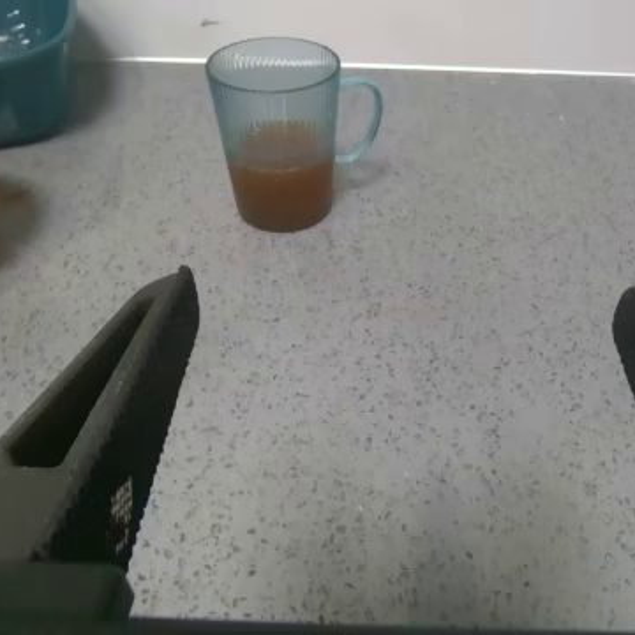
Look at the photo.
Q1. Set the gripper width for the liquid at (283, 164): how wide is it, in inches? Return JSON.
A1. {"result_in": 2.7}

Q2. Please tell me the depth of the liquid at (283, 164) as seen from the camera. Use inches. Return JSON.
A2. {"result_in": 14.6}

